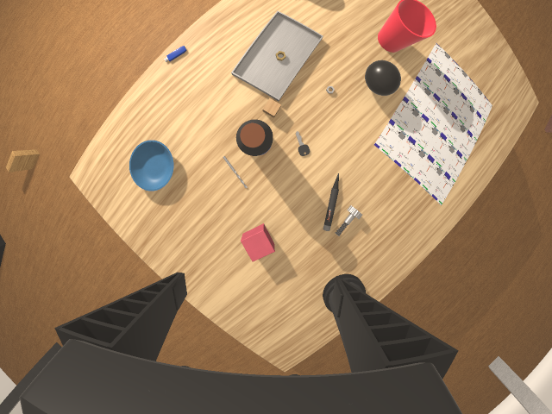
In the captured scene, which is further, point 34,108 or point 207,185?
point 34,108

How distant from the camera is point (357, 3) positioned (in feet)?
1.29

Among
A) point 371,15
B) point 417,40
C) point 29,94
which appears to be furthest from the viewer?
point 29,94

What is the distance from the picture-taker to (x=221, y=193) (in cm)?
46.7

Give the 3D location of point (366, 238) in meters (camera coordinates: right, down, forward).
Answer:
(0.181, 0.063, 0.493)

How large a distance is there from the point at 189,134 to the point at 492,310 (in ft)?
7.66

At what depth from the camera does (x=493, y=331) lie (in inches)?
59.06

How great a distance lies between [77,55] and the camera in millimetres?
1004

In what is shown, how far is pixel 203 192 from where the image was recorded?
46.5cm

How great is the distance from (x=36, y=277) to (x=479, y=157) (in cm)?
244.6

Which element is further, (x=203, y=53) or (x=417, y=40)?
(x=203, y=53)

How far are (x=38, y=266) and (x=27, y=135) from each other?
0.90m

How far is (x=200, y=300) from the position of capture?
0.51 metres

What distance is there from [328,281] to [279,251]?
0.12 meters

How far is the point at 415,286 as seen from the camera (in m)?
1.34

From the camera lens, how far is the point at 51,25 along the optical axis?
930 millimetres

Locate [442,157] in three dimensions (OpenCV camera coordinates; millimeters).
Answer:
(350, -105, 464)
